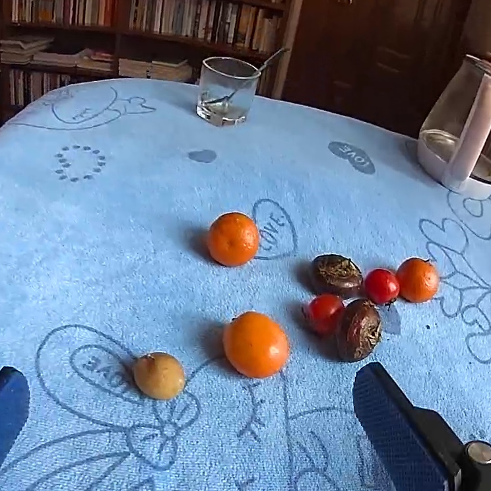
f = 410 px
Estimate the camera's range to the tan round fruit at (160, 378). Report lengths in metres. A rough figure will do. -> 0.21 metres
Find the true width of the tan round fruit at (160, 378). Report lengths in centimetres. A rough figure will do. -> 3 centimetres
